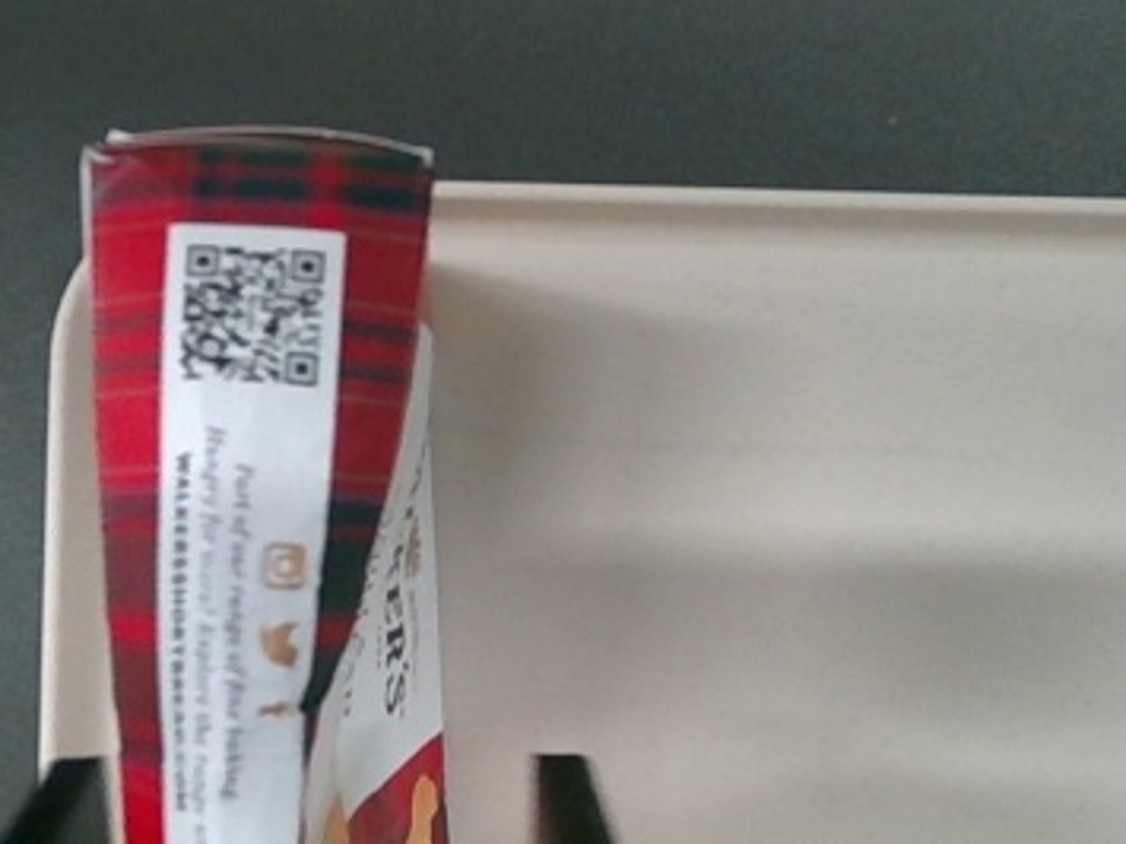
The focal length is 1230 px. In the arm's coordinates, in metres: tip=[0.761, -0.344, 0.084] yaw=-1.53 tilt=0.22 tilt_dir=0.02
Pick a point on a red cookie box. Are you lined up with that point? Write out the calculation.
Red cookie box: at (280, 579)
Spot straight below the gripper: (307, 797)
Offset right in the image ≈ -0.001 m
Offset up in the image ≈ 0.032 m
Image right, in the arm's axes = (cos(yaw), sin(yaw)) = (cos(-1.53), sin(-1.53)) = (0.041, -0.999)
Image up, in the arm's axes = (-sin(yaw), cos(yaw)) = (0.999, 0.041)
Move = offset right × image right + offset up × image up = -0.001 × (0.041, -0.999) + 0.032 × (0.999, 0.041) = (0.032, 0.002) m
Target = tip + move = (0.761, -0.344) + (0.032, 0.002) = (0.793, -0.342) m
Distance to move = √(0.032² + 0.002²) = 0.032 m
Lined up (within 0.02 m)? 0.032 ≥ 0.02, so no
